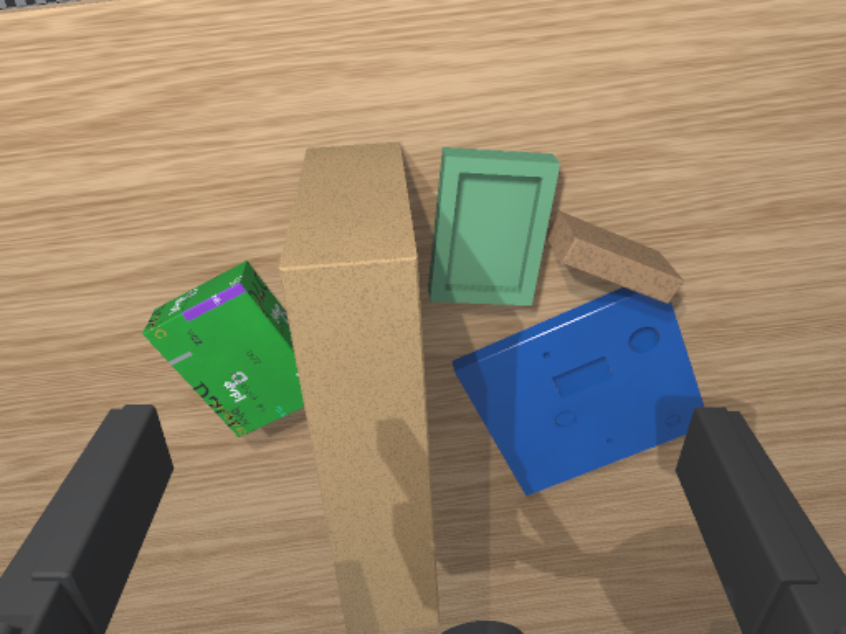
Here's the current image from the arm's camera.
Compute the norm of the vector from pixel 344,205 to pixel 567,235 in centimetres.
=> 13 centimetres
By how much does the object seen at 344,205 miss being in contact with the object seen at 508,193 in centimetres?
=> 1 centimetre
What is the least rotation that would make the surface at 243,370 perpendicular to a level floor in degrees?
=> 90°
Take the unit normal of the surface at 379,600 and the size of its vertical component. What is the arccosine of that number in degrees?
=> 0°
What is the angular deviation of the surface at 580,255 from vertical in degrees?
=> 89°
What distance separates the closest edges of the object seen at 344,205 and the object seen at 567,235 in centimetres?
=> 8 centimetres
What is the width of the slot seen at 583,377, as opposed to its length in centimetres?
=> 2 centimetres
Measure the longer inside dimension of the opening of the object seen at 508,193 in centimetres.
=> 7 centimetres
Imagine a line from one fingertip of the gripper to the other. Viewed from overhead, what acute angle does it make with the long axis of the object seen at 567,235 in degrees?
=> 24°
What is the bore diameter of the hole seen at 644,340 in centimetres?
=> 2 centimetres
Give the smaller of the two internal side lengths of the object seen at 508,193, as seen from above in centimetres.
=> 4 centimetres
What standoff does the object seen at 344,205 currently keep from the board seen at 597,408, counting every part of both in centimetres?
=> 2 centimetres
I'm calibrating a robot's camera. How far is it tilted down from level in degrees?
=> 58°
